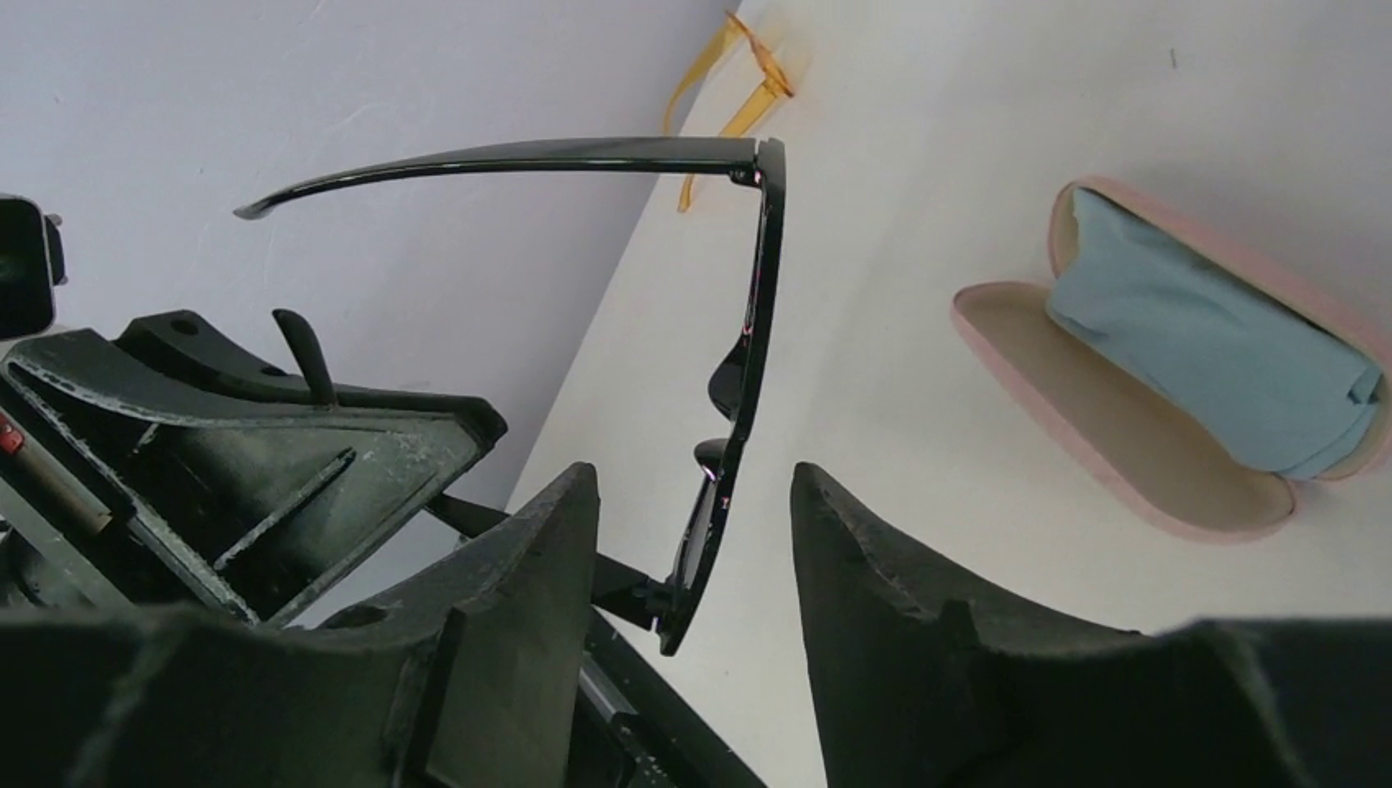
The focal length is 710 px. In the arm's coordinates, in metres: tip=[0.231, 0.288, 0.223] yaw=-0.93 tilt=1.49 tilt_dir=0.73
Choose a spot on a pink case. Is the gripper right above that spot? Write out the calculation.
Pink case: pixel (1153, 455)
Going straight down, the gripper lands at: (1114, 636)
Gap right in the image ≈ 0.043 m
Gap up in the image ≈ 0.051 m
Image right, in the arm's axes = (cos(yaw), sin(yaw)) = (cos(-0.93), sin(-0.93)) = (0.598, -0.802)
Image up, in the arm's axes = (-sin(yaw), cos(yaw)) = (0.802, 0.598)
Move = gap right × image right + gap up × image up = 0.043 × (0.598, -0.802) + 0.051 × (0.802, 0.598) = (0.067, -0.004) m
New position = tip + move = (0.231, 0.288) + (0.067, -0.004) = (0.298, 0.284) m
Distance to move = √(0.067² + (-0.004)²) = 0.067 m
Lined up (within 0.02 m)? 0.067 ≥ 0.02, so no
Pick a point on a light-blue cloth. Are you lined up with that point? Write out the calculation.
Light-blue cloth: pixel (1272, 384)
Going straight down, the gripper lands at: (1114, 636)
Gap right in the image ≈ 0.083 m
Gap up in the image ≈ 0.066 m
Image right, in the arm's axes = (cos(yaw), sin(yaw)) = (cos(-0.93), sin(-0.93)) = (0.598, -0.802)
Image up, in the arm's axes = (-sin(yaw), cos(yaw)) = (0.802, 0.598)
Move = gap right × image right + gap up × image up = 0.083 × (0.598, -0.802) + 0.066 × (0.802, 0.598) = (0.103, -0.027) m
New position = tip + move = (0.231, 0.288) + (0.103, -0.027) = (0.334, 0.261) m
Distance to move = √(0.103² + (-0.027)²) = 0.106 m
Lined up (within 0.02 m)? 0.106 ≥ 0.02, so no
